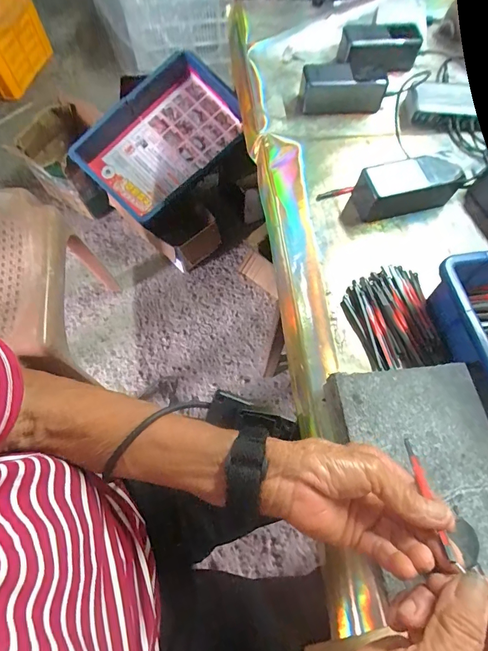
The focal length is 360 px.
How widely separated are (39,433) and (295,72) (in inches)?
26.45

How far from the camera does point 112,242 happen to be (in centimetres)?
109.9

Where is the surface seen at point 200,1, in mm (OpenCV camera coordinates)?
(-141, -1056, 1162)

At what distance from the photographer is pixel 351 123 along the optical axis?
0.57 metres

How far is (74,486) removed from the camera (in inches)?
10.33

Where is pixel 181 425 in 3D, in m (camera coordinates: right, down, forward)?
(-0.045, 0.072, 0.256)

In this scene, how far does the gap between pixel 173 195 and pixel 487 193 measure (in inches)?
27.83

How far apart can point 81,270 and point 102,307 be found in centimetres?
14.4

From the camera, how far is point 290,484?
22.8cm

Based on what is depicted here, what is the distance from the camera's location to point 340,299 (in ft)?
1.45

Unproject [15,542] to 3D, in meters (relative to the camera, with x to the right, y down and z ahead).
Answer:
(-0.126, 0.120, 0.197)

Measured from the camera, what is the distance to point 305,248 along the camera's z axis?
476 millimetres

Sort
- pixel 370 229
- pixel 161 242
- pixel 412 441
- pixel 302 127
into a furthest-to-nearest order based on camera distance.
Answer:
pixel 161 242
pixel 302 127
pixel 370 229
pixel 412 441

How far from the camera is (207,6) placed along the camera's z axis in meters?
1.21

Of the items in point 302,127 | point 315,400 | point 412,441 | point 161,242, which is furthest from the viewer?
point 161,242

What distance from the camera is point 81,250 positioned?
0.78 m

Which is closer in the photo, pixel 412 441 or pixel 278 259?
pixel 412 441

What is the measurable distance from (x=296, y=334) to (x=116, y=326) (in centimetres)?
70.0

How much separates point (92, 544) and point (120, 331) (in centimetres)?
80.1

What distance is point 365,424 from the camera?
13.12 inches

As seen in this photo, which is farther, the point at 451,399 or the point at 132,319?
the point at 132,319

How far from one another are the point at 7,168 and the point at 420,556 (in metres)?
1.35

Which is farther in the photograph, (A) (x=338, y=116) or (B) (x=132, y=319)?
(B) (x=132, y=319)
